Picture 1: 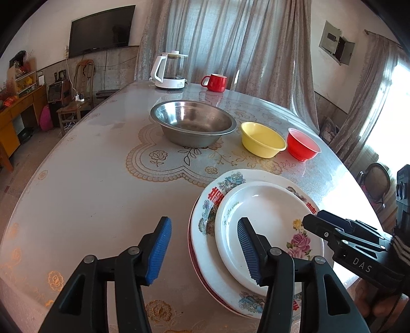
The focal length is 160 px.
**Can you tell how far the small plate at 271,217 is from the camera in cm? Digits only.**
20.3

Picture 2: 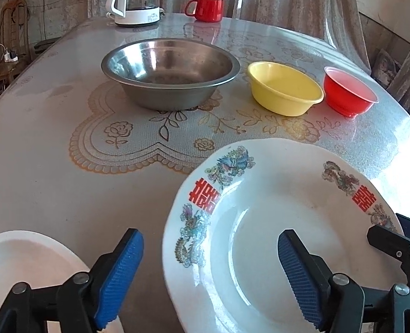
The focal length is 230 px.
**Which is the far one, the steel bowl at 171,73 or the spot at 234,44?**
spot at 234,44

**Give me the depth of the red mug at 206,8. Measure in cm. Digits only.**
59.6

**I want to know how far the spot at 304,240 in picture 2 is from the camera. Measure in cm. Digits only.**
17.3

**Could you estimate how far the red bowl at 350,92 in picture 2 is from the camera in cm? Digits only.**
29.5

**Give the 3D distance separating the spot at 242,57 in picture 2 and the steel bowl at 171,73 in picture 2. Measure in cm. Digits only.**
20.2

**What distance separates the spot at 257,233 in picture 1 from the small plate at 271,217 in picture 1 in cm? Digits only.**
3.4

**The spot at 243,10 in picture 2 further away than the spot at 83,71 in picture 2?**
yes

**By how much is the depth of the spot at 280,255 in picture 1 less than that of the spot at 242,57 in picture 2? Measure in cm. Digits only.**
37.2

